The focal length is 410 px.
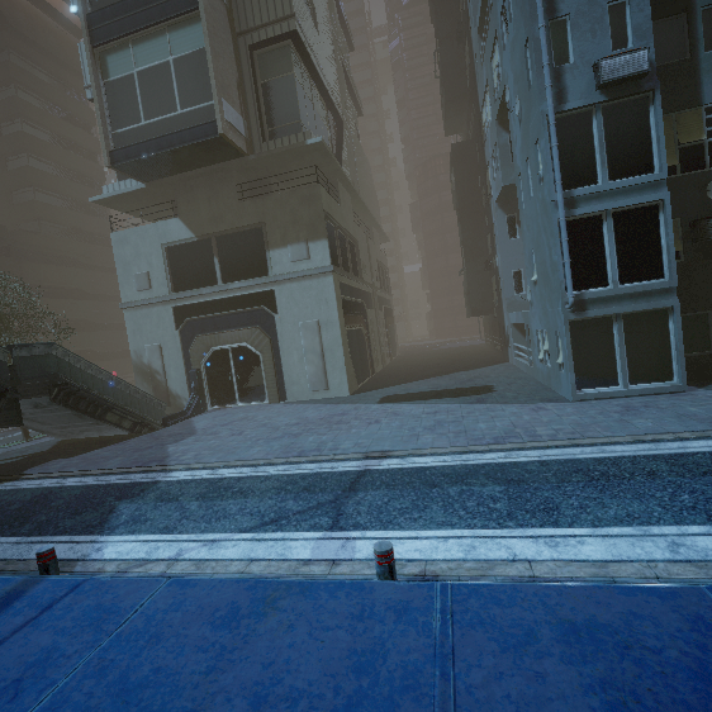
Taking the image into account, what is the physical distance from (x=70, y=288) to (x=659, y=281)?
44.7m

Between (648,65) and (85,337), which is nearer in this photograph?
(648,65)

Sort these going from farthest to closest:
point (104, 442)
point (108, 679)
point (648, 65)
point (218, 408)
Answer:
point (218, 408) > point (104, 442) > point (648, 65) > point (108, 679)

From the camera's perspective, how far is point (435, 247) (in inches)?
2399

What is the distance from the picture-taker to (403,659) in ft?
4.46

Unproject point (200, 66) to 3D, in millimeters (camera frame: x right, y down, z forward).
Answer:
(-6656, -12359, 17124)

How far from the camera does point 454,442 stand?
10.1 metres

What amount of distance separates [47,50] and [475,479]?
5283cm

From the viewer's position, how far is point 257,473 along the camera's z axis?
9.86 meters

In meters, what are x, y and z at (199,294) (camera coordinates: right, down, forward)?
(-8.14, -3.18, 20.77)

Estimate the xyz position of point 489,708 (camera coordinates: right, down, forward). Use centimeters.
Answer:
(38, 100, 116)

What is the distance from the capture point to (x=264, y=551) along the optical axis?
612 cm

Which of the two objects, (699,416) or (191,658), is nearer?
(191,658)

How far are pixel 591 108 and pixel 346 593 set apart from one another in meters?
14.7

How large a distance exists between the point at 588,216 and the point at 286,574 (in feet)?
41.0

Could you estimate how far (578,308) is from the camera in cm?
1237

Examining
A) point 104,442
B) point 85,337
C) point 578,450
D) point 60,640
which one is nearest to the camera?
point 60,640

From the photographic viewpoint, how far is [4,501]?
33.7 ft

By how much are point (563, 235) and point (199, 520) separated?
12.0m

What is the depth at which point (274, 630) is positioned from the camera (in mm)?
1567

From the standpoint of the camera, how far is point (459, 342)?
4835cm

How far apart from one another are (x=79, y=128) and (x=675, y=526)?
54.5 metres

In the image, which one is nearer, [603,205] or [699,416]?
[699,416]
